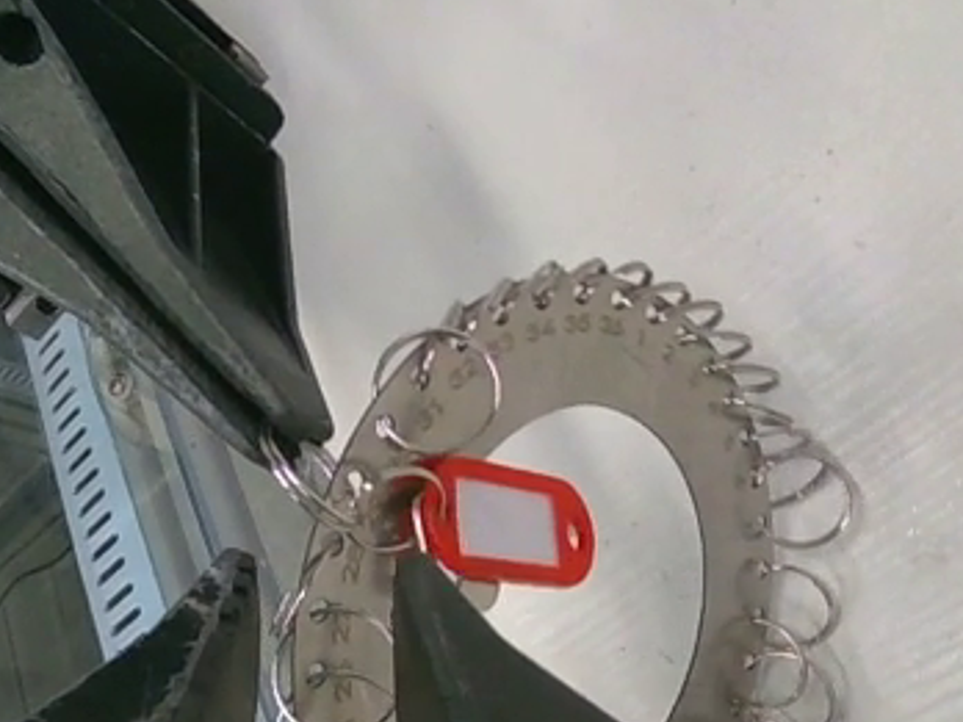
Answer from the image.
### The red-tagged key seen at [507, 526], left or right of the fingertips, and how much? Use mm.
Right by 31mm

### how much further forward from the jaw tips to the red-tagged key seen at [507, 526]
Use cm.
2.7cm

